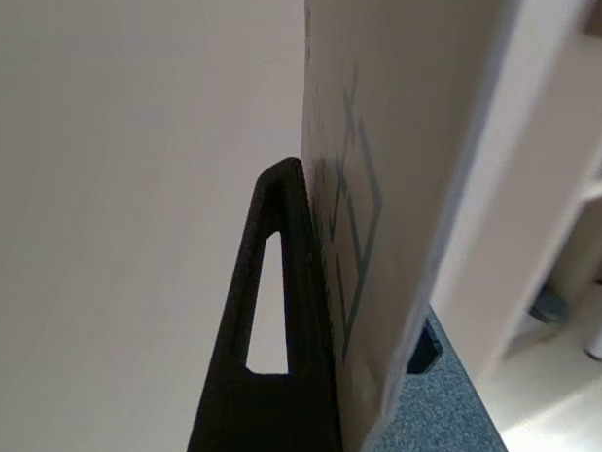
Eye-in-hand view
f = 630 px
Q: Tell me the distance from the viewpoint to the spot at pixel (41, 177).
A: 269 mm
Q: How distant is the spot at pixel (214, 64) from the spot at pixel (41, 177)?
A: 91 mm
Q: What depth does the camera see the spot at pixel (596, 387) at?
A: 1330 mm
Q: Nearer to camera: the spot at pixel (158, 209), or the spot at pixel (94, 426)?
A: the spot at pixel (158, 209)
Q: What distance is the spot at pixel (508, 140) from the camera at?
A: 422 mm
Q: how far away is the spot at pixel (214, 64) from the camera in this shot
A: 279 mm
